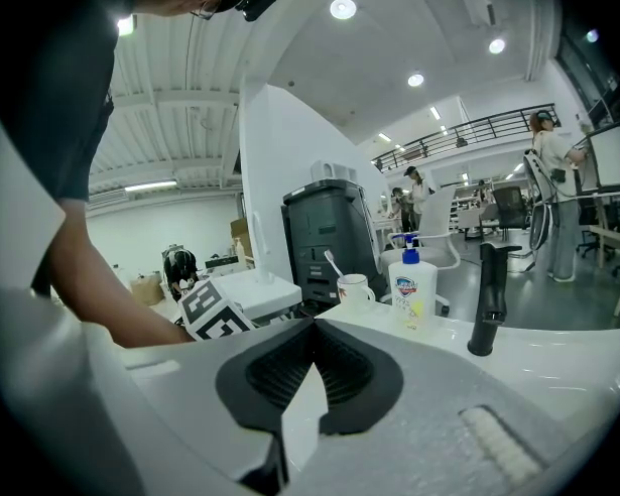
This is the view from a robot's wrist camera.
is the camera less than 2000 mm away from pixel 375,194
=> Nope
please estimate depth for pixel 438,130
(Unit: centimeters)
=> 342.7 cm
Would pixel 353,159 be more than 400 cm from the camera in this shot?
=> Nope
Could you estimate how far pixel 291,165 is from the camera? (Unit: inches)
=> 84.4 in
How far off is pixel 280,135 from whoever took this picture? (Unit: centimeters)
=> 200.5 cm
